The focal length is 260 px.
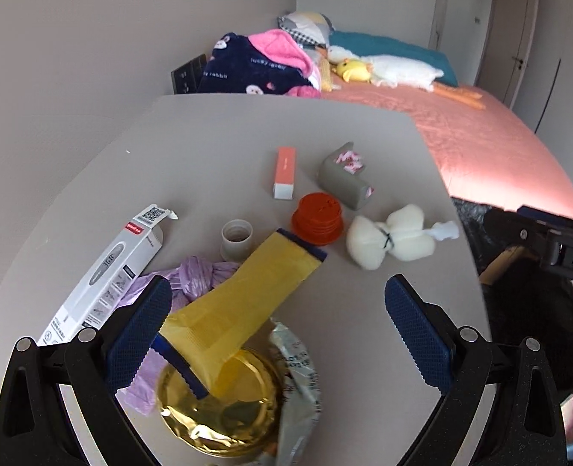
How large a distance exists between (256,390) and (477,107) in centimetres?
190.2

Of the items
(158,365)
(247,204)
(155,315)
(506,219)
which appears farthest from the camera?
(247,204)

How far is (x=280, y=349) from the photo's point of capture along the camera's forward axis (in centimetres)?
13.1

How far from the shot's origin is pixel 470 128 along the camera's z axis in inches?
41.23

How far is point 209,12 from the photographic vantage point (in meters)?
0.512

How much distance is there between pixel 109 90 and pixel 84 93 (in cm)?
5.7

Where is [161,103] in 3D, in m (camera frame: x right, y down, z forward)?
(-0.241, -0.244, 0.422)

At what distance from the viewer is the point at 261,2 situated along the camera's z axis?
36.01 inches

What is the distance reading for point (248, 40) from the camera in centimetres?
49.9

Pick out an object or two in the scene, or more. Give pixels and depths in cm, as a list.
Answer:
- purple plastic bag (193, 277): 17.4 cm
- crinkled silver wrapper (296, 384): 12.5 cm
- gold foil lid (219, 405): 11.3 cm
- grey corner guard (345, 178): 23.8 cm
- red cap (317, 217): 20.3 cm
- orange box (285, 172): 25.7 cm

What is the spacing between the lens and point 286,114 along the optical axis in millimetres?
383

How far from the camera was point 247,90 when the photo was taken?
1.726 feet

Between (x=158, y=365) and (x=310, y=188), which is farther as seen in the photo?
(x=310, y=188)

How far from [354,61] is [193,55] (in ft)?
3.656

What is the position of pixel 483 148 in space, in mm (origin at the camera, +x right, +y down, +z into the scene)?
(918, -367, 927)

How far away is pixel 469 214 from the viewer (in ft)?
1.329

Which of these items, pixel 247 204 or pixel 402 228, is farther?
pixel 247 204

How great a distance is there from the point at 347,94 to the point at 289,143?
3.361 ft
